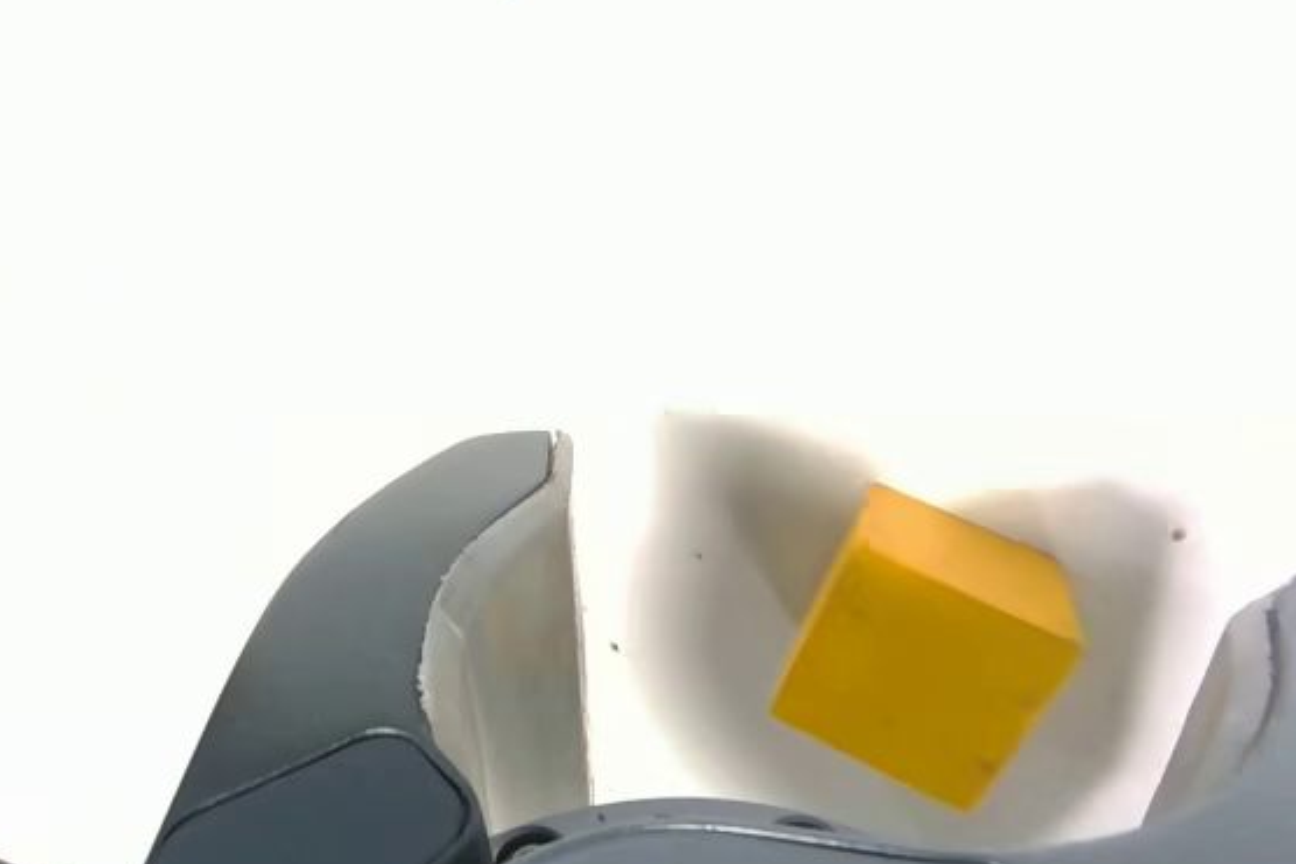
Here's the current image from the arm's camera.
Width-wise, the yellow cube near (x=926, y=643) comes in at 42 millimetres.
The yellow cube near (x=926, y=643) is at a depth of 153 millimetres.
